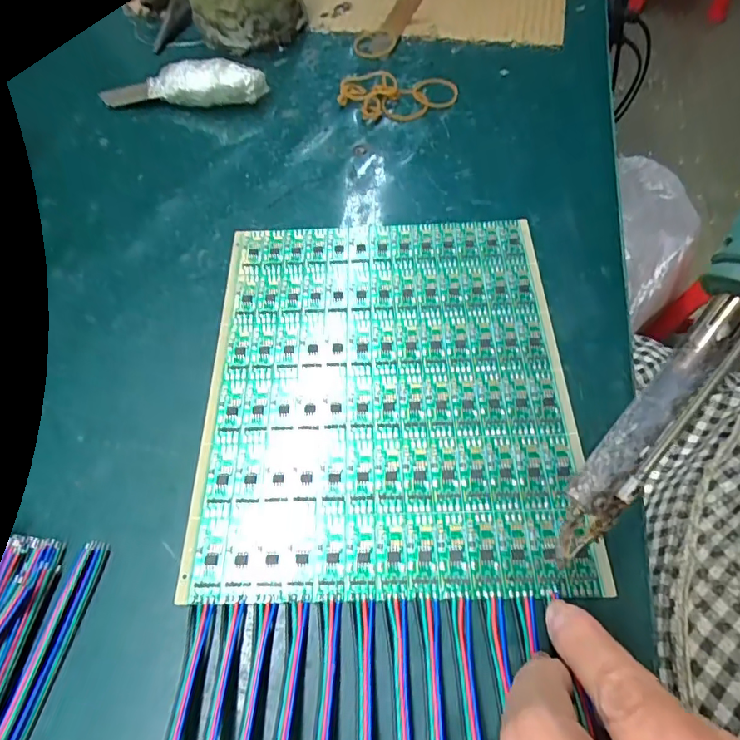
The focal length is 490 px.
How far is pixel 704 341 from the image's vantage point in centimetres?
15.7

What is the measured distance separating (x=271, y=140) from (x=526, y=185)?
0.551 ft

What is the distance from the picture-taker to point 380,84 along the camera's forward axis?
336 mm

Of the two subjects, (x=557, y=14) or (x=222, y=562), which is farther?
(x=557, y=14)

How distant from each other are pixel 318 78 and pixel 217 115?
0.08 m

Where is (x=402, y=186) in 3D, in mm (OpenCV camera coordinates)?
(20, -111, 299)

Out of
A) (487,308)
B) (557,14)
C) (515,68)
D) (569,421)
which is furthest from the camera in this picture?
(557,14)

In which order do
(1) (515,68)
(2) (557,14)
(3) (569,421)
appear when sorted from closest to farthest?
(3) (569,421) < (1) (515,68) < (2) (557,14)

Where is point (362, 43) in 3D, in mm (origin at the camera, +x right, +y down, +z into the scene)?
(-6, -252, 382)

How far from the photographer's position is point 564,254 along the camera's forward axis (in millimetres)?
268

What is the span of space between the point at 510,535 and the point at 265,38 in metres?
0.38

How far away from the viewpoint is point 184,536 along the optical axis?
20.3cm

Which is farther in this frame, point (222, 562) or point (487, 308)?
point (487, 308)

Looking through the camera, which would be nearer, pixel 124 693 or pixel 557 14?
pixel 124 693

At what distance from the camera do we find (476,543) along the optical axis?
0.639ft

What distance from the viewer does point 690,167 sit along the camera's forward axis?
134.1cm

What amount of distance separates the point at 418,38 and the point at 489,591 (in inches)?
15.19

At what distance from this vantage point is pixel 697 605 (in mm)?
218

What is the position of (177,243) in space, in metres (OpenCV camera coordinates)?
(-0.111, -0.073, 0.286)

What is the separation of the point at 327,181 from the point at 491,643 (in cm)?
26.1

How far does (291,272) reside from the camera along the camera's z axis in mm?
270

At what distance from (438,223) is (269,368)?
0.419 feet

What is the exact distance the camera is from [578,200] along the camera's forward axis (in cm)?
28.9
